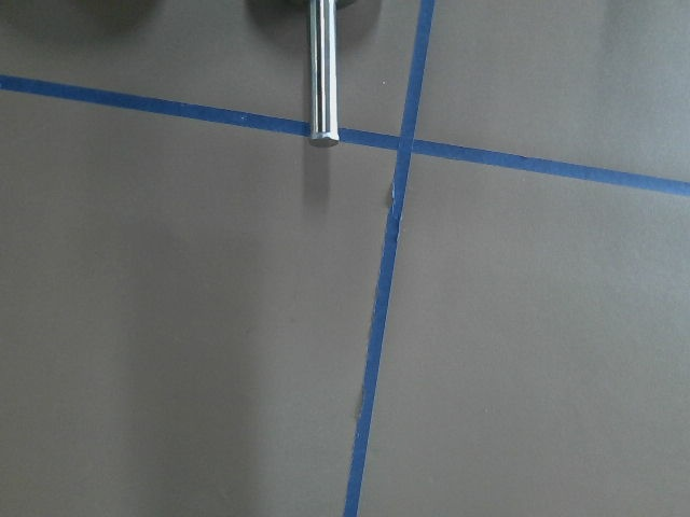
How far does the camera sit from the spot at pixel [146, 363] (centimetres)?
approximately 35.6 centimetres
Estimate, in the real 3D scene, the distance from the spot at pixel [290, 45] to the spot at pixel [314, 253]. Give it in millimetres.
approximately 149 millimetres
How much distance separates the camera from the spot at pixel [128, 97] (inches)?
approximately 13.8 inches
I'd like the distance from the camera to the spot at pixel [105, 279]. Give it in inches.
approximately 13.9 inches
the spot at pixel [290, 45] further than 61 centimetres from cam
no
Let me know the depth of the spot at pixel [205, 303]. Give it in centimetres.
approximately 35.7 centimetres
